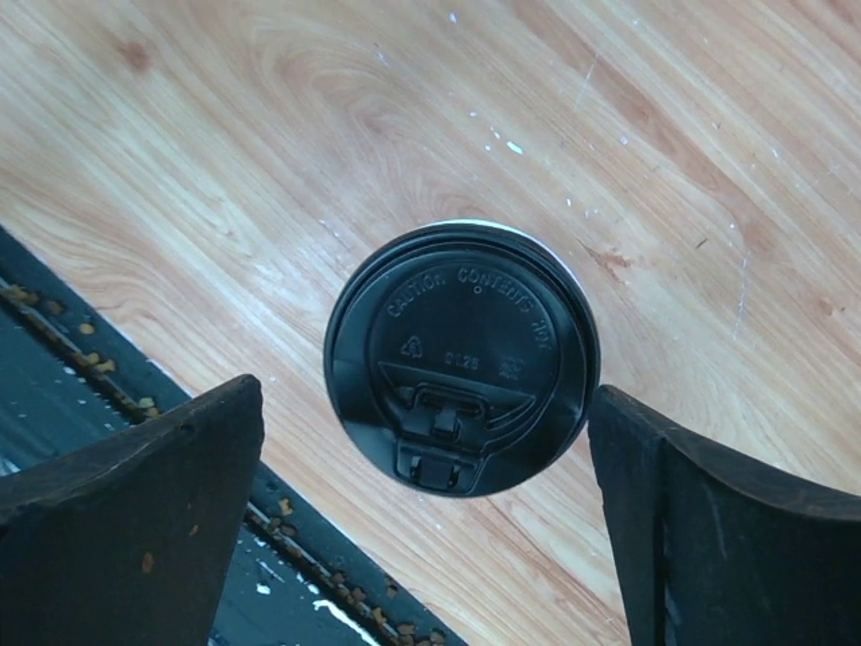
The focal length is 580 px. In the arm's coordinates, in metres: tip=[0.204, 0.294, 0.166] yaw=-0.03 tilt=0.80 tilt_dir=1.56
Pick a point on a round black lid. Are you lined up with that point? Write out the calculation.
Round black lid: at (463, 349)
Where the gripper would land if lowered straight down: (432, 370)
Offset right in the picture: about 0.010 m
Offset up in the picture: about 0.006 m
Picture right, in the arm's axes = (cos(yaw), sin(yaw)) = (cos(-0.03), sin(-0.03)) = (1.000, -0.030)
Picture up, in the arm's axes = (-sin(yaw), cos(yaw)) = (0.030, 1.000)
Move = offset right * picture right + offset up * picture up = 0.010 * (1.000, -0.030) + 0.006 * (0.030, 1.000) = (0.010, 0.006) m
Goal = tip + move = (0.204, 0.294) + (0.010, 0.006) = (0.214, 0.300) m
Length of the move = sqrt(0.010^2 + 0.006^2) = 0.012 m
Lined up (within 0.02 m)? 0.012 < 0.02, so yes
